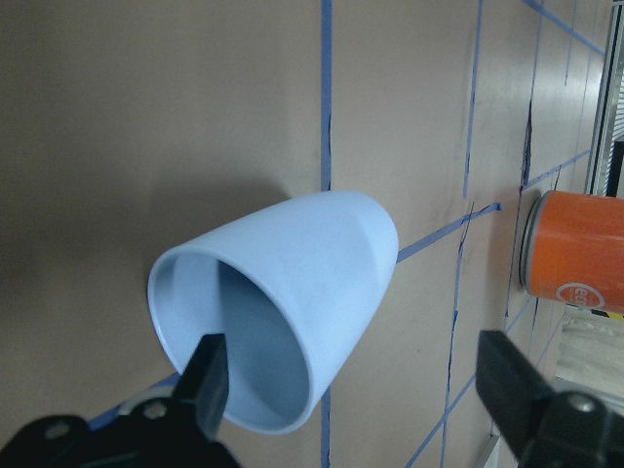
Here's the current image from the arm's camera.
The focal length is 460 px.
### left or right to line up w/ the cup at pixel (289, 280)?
Left for the cup at pixel (289, 280).

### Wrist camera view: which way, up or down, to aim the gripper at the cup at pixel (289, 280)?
Direction: up.

